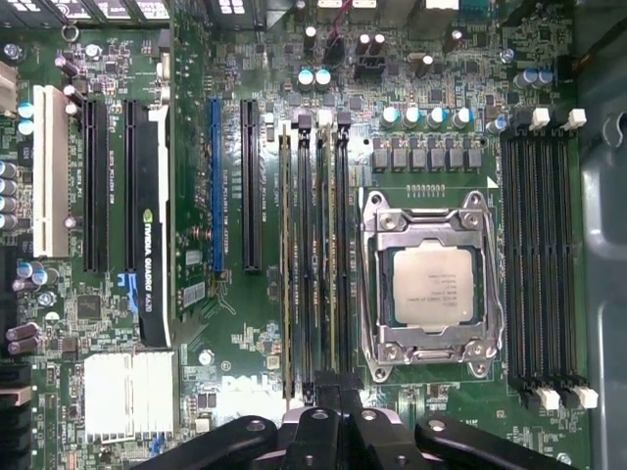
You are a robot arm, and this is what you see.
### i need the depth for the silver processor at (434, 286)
206 mm

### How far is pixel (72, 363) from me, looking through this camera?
202 mm

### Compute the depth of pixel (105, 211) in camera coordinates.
204 mm

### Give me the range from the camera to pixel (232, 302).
208 mm

